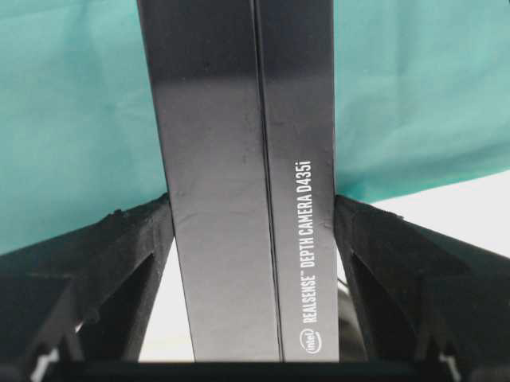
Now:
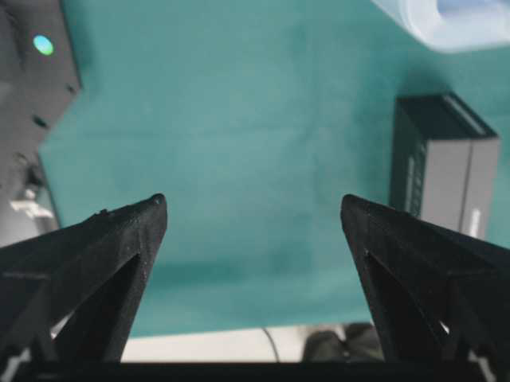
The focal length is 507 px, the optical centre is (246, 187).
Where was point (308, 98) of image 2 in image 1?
out of view
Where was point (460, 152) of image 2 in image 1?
out of view
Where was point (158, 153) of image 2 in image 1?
out of view
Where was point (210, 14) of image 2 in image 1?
out of view
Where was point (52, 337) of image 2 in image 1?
on the gripper
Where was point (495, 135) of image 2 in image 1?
out of view
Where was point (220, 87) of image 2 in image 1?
out of view
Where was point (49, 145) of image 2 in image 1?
out of view
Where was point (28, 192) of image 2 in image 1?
out of view
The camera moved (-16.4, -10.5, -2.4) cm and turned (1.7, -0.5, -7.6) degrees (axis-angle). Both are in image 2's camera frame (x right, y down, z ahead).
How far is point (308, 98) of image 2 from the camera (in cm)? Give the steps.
Match in image 1: out of view, so can't triangulate
Estimated depth: about 41.7 cm
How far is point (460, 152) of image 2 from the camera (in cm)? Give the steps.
Match in image 1: out of view, so can't triangulate
Estimated depth: about 35.3 cm
